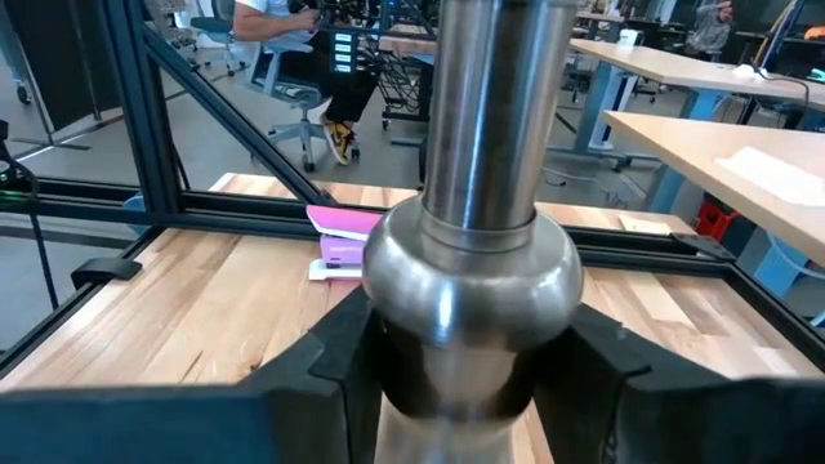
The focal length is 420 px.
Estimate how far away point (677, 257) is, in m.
0.54
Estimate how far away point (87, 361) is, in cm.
33.7
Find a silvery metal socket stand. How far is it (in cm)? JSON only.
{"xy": [473, 266], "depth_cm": 7.0}
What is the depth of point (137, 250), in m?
0.47
